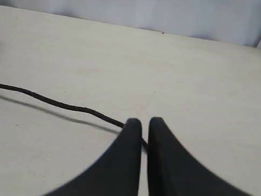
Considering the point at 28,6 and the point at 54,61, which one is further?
the point at 28,6

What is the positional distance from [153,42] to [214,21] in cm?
18.2

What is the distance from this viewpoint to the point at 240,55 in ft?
2.290

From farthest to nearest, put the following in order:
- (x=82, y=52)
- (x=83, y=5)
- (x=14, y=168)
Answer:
(x=83, y=5) > (x=82, y=52) > (x=14, y=168)

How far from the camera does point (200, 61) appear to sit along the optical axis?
62.9cm

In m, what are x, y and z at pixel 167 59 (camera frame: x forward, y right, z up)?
(0.607, 0.085, 0.090)

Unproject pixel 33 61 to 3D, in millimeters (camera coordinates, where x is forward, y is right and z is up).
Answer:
(501, -182, 69)

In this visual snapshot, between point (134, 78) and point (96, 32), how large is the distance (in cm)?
20.1

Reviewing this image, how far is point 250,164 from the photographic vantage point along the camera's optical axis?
39.4 cm

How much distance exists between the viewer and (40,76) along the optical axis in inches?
18.38

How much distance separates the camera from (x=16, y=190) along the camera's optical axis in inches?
11.89

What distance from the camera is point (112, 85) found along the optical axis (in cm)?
48.6

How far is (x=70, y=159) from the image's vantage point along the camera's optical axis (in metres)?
0.345

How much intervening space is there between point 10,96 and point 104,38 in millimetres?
287

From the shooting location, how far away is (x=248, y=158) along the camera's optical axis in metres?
0.403

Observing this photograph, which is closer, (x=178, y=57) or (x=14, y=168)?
(x=14, y=168)

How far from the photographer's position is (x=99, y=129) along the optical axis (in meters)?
0.394

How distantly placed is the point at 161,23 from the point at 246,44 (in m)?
0.256

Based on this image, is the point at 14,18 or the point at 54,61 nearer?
the point at 54,61

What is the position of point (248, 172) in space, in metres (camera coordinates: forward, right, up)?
(0.381, 0.165, -0.104)

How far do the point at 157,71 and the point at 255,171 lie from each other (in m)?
0.262

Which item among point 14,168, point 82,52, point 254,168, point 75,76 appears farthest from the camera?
point 82,52

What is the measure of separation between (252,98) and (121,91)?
10.73 inches
